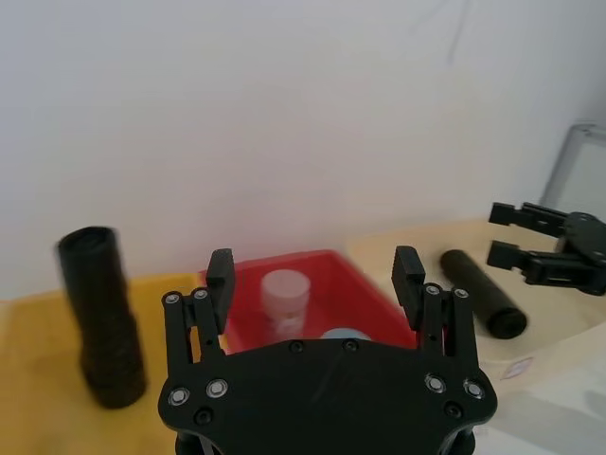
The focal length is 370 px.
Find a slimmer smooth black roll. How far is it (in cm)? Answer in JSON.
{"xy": [482, 294], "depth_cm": 52.0}
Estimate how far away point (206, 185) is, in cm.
44.5
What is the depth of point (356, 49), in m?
0.453
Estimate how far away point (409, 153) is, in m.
0.571
